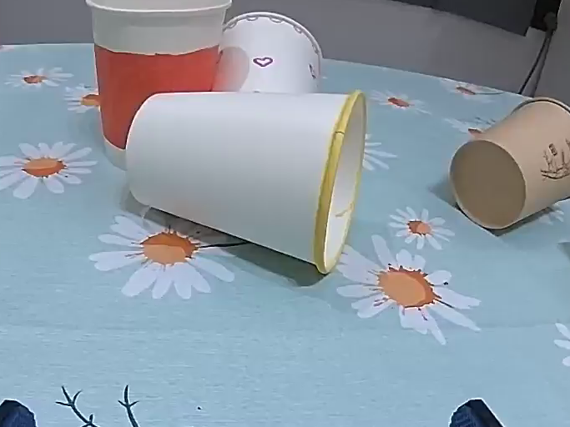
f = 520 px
**If a line-scan sensor read this frame column by column starting from the right edge, which would it capture first, the heart-print cup near 271,51 or the red-banded paper cup near 155,36?**
the heart-print cup

**Which is nearer to bumping into the bottom border of the picture: the yellow-rimmed white cup near 262,168 or the heart-print cup near 271,51?**
the yellow-rimmed white cup

**Numbering the items starting from the image's right edge, which gets number 1, the red-banded paper cup near 155,36 or the heart-print cup near 271,51?**
the heart-print cup

**If the photo were rotated 90 degrees clockwise, which would be further right: the red-banded paper cup near 155,36 or the yellow-rimmed white cup near 262,168?**
the red-banded paper cup

**Coming at the yellow-rimmed white cup near 262,168 from the same side as the brown cup near 535,156: is that the right or left in the camera image?**
right

**Which of the red-banded paper cup near 155,36 or the brown cup near 535,156 survives longer if the picture is cropped downward from its top?**
the brown cup

